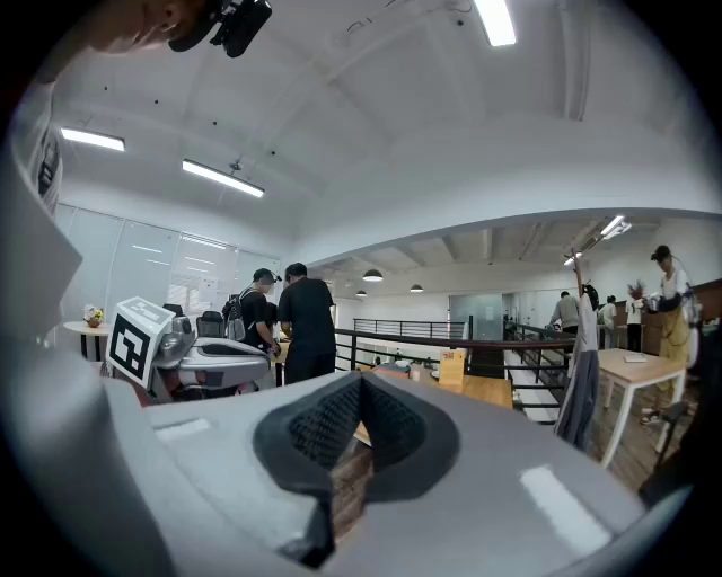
The surface at (328,180) appears at a camera distance of 3.10 metres.
The z-distance from the camera to the surface at (384,197) is 2.29 metres.
Along the camera's viewing axis, the surface at (496,355) is 4.64 metres out.
In camera coordinates, the surface at (216,207) has a depth of 2.48 metres.
In the comparison between the surface at (357,325) and the surface at (340,204), the closer to the camera is the surface at (340,204).
The camera is separated from the surface at (266,141) by 1.95 metres.
The estimated distance from the surface at (266,141) to the surface at (340,204) is 1.64 metres.
